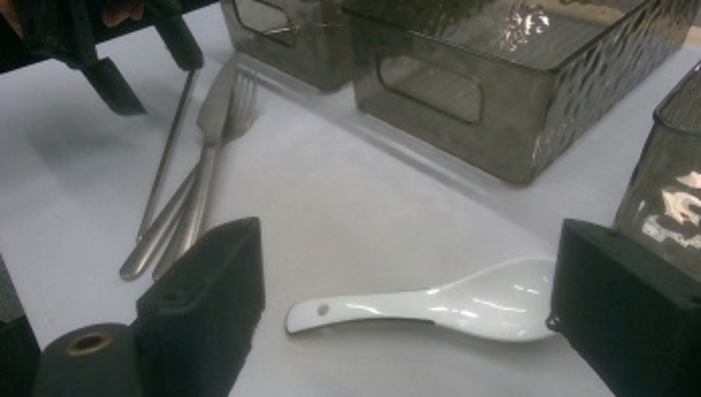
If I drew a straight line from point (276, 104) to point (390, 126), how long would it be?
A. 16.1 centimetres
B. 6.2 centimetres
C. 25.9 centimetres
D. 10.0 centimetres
D.
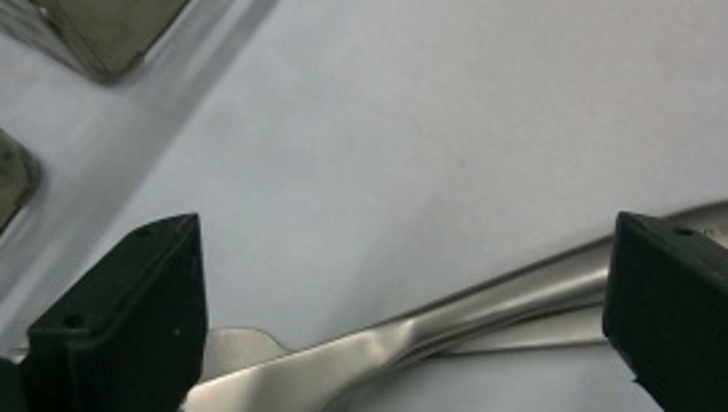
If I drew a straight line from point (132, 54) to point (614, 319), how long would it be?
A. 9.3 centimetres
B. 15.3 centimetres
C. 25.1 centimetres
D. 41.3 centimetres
B.
